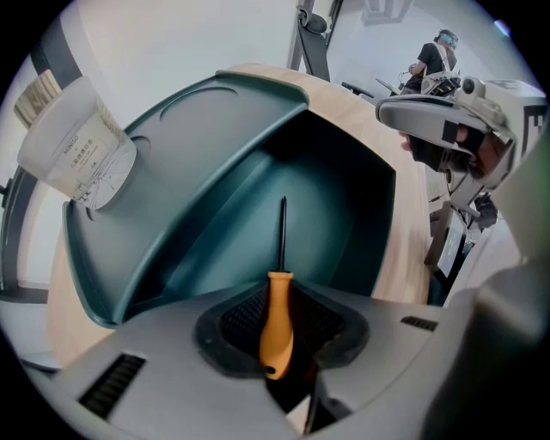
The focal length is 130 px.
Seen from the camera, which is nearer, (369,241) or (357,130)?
(369,241)

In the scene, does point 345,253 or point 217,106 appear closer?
point 217,106

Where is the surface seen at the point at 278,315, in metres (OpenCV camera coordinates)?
(0.003, 0.083, 0.098)

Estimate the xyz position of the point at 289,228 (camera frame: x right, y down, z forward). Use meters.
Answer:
(0.015, 0.008, 0.128)

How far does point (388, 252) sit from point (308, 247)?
0.375 ft

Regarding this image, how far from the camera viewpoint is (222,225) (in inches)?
4.68

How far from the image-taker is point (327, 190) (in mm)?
145

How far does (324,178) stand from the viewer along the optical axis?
0.150 metres

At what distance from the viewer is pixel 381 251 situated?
0.078 meters

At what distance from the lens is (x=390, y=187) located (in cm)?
10.0

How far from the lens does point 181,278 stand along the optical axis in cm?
9.9

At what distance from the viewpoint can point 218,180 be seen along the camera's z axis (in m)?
0.070

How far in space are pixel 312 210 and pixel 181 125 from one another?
0.146m

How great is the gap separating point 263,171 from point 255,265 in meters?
0.101

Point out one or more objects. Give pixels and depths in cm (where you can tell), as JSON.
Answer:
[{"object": "small capped jar", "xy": [76, 143]}, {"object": "open drawer", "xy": [344, 211], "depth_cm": 14.0}, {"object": "screwdriver", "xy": [275, 331], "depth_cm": 9.5}]

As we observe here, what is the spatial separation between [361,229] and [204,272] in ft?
0.518

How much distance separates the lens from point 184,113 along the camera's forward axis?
3.28 inches

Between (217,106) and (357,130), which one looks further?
(357,130)
